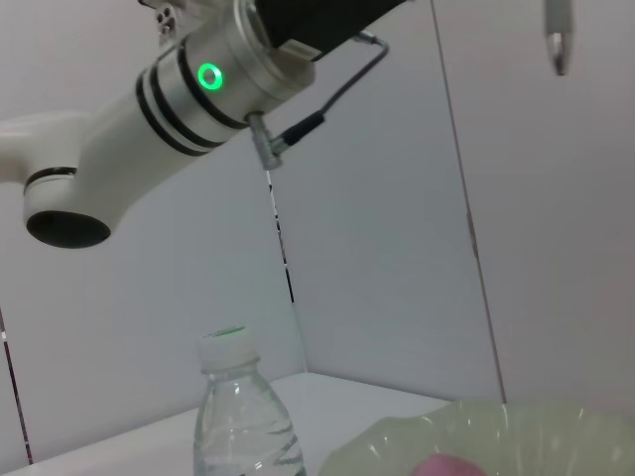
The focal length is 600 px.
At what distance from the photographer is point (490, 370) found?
64.0 centimetres

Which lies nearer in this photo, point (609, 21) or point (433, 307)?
point (609, 21)

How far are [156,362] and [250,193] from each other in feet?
0.948

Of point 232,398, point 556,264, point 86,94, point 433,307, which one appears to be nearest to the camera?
point 232,398

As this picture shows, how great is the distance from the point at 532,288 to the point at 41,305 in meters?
0.601

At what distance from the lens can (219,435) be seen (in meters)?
0.306

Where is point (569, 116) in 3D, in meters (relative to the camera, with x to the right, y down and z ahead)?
(0.207, -0.105, 0.513)

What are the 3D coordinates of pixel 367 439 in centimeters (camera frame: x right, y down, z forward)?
(3.4, 15.7, 47.4)

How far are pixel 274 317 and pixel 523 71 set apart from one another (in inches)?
22.13

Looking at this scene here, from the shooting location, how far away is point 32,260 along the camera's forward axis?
778 millimetres

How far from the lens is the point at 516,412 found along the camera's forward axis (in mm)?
482

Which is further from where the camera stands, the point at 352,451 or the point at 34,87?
the point at 34,87

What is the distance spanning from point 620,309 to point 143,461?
0.526m

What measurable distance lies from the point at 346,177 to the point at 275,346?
1.054ft

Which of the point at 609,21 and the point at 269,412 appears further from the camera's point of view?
the point at 609,21

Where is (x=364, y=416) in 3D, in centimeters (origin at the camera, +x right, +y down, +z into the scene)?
(4.7, 20.6, 70.0)

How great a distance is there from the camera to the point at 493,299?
0.618m

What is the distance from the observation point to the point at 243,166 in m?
0.940

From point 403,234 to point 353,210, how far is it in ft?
0.328

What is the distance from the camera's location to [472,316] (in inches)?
25.47

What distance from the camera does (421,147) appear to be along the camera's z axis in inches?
26.28

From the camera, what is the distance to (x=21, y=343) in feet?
2.523

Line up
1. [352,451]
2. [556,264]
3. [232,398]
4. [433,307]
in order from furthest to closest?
[433,307] → [556,264] → [352,451] → [232,398]
